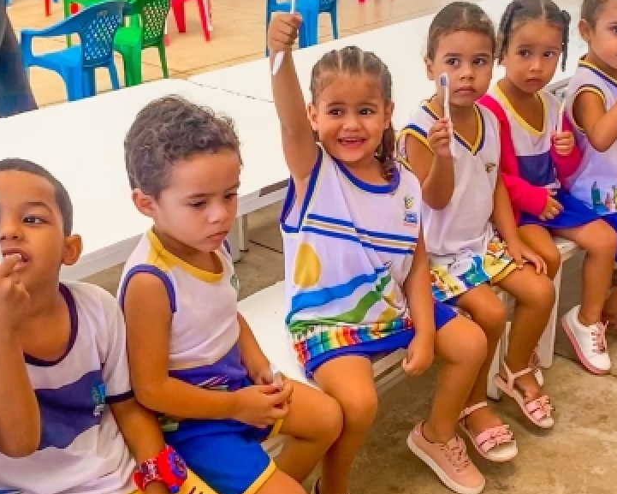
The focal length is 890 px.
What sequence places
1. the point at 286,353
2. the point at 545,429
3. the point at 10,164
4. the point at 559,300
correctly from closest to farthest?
the point at 10,164 < the point at 286,353 < the point at 545,429 < the point at 559,300

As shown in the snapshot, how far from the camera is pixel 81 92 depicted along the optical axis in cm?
452

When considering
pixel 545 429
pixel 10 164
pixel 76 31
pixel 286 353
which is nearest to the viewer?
pixel 10 164

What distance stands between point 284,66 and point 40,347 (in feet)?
2.56

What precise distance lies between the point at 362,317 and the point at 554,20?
1.08 metres

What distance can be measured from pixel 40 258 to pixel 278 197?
3.29 ft

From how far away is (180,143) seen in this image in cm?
170

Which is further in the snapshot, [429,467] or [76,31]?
[76,31]

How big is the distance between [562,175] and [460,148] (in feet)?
1.99

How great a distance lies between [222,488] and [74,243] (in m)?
0.56

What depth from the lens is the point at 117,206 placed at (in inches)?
87.5

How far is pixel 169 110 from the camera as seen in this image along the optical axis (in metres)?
1.75

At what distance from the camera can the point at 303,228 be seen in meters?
2.09

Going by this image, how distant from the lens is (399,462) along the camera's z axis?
2441mm

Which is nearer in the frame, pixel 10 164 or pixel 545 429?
pixel 10 164

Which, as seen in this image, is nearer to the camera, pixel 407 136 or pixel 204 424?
pixel 204 424

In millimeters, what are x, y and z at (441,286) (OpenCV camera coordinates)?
(360, 107, 2392)

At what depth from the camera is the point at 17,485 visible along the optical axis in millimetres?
1544

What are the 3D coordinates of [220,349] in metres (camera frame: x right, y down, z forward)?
(-0.18, 0.21, 1.83)

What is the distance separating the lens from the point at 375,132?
2.03 meters

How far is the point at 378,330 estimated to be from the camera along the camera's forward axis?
214 cm

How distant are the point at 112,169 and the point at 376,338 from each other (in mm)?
886

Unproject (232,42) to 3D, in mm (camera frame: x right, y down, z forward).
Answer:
(-575, -1547, 6702)
